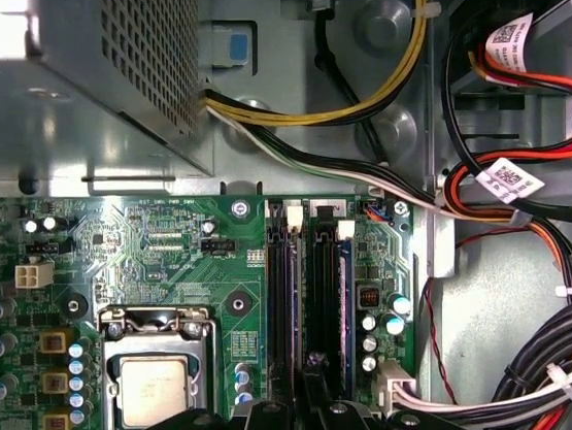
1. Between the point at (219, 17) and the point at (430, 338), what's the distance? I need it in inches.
7.3
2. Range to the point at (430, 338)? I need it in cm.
20.0
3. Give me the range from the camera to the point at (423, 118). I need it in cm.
19.9
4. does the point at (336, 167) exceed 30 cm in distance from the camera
No.
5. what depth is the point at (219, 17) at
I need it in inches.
7.7
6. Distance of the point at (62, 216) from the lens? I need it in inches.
7.1
